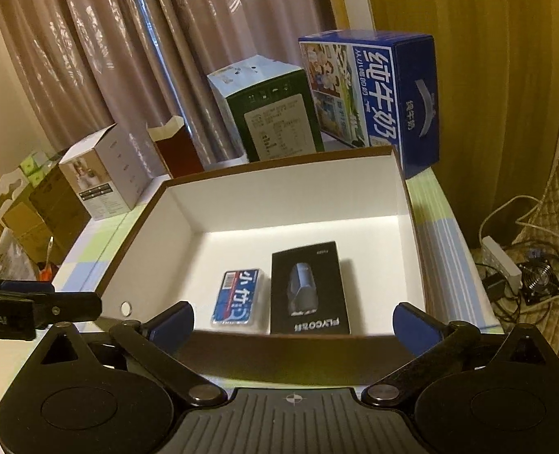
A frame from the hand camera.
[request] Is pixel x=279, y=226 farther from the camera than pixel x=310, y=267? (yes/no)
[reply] Yes
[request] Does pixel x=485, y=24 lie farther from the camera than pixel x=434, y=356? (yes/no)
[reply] Yes
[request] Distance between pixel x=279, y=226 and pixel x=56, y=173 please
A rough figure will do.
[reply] They're about 48in apart.
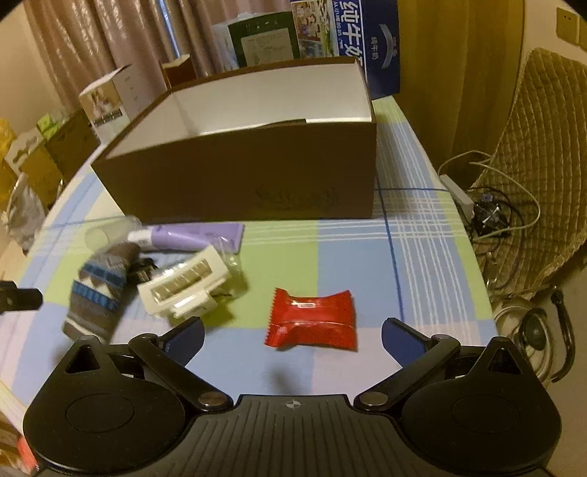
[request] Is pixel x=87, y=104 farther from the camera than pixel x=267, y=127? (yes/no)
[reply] Yes
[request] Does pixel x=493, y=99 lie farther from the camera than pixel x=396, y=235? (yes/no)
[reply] Yes
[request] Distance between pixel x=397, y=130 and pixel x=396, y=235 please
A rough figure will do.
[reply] They're about 9in apart.
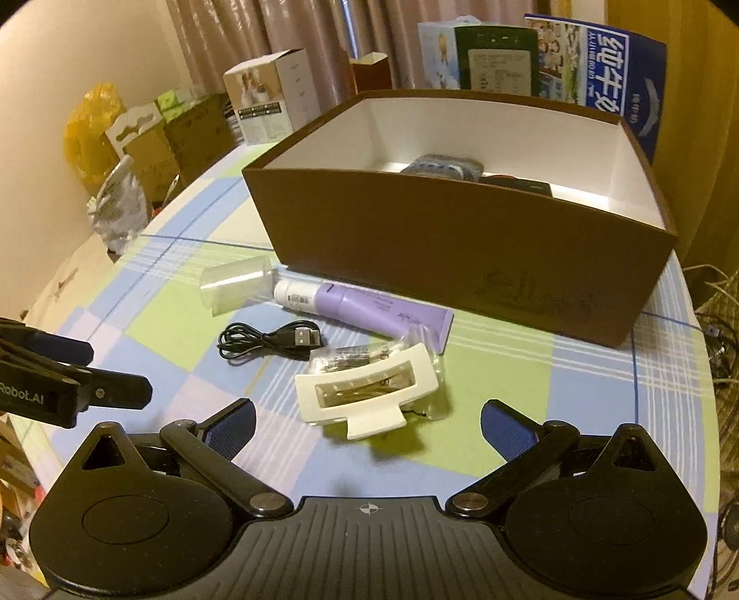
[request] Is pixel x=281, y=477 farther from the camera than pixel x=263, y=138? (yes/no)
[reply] No
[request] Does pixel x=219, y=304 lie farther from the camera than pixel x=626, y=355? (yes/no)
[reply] Yes
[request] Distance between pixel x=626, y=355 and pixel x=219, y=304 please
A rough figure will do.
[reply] They're about 15in apart.
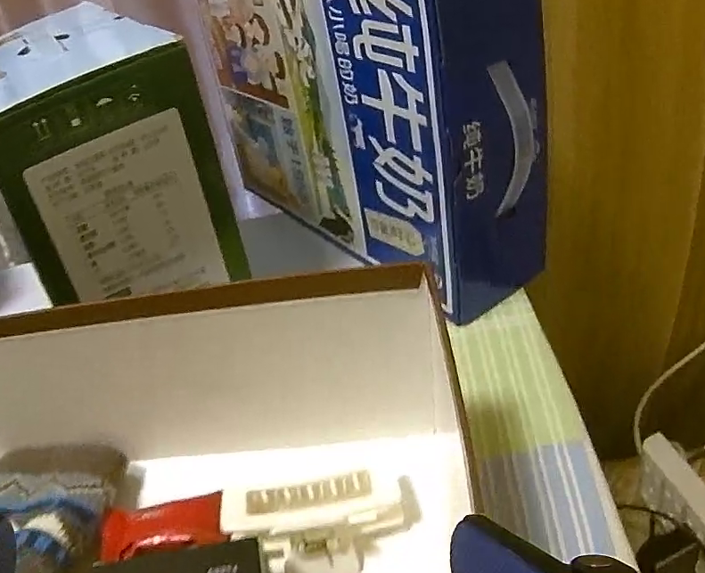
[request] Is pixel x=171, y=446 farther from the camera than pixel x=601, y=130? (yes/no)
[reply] No
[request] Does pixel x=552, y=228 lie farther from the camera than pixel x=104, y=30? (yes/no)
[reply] Yes
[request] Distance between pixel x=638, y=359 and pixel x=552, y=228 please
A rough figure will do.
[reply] They're about 9in apart.
